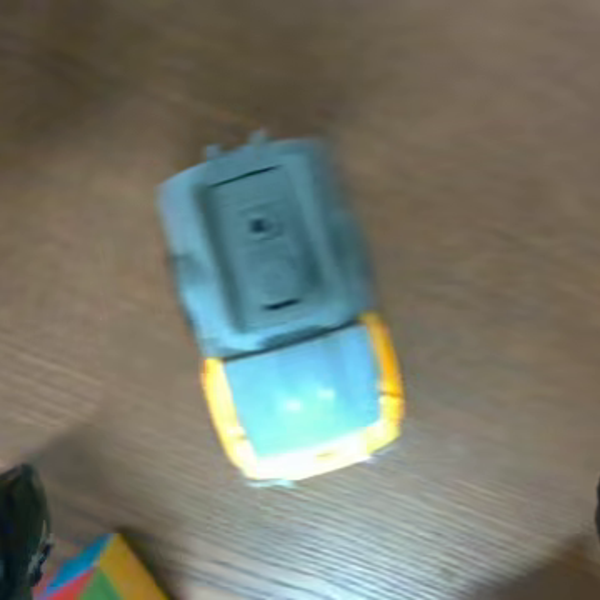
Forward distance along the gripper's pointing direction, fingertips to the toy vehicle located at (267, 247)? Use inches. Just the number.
2.3
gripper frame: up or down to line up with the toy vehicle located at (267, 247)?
up
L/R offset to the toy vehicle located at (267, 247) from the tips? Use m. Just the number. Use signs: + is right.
-0.011
